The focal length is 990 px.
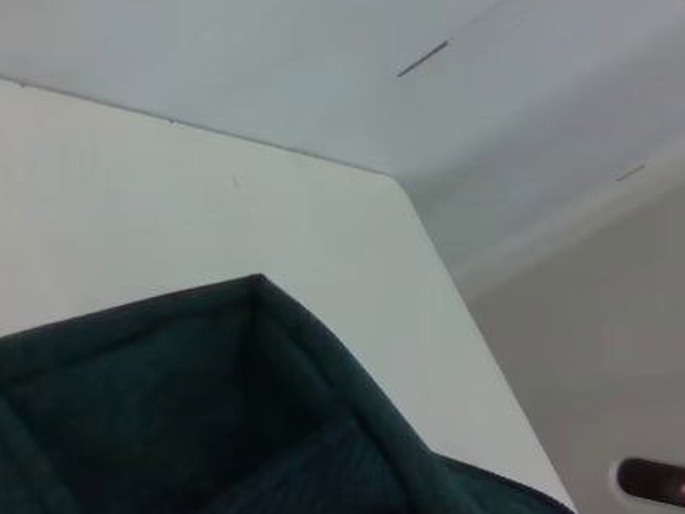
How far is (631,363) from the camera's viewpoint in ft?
5.083

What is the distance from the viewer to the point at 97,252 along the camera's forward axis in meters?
0.472

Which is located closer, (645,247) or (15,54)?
(15,54)

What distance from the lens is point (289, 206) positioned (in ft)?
2.265

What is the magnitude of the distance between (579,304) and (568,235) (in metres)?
0.136

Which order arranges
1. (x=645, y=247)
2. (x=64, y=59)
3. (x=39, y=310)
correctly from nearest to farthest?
(x=39, y=310) < (x=64, y=59) < (x=645, y=247)

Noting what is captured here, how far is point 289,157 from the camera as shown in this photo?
738 millimetres

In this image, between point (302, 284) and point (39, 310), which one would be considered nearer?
point (39, 310)

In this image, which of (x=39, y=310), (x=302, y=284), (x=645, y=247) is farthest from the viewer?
(x=645, y=247)

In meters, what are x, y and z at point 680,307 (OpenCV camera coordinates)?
(0.499, 0.074, 1.524)

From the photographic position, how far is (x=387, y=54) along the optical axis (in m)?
0.666

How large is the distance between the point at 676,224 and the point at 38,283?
4.126 ft

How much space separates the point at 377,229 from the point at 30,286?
42.9 cm

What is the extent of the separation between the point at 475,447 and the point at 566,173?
0.508 meters

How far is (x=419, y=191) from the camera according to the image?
99.2cm

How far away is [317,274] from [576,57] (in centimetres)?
32.1

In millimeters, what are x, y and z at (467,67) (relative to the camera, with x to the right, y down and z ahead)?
(93, -142, 752)

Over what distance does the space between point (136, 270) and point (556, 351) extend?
3.881 ft

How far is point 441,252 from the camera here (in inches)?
49.64

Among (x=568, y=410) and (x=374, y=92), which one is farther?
(x=568, y=410)

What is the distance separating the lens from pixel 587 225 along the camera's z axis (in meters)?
1.483

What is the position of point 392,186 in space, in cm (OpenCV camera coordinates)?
(4.5, -6.4, 90.5)

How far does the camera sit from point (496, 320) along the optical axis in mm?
1611
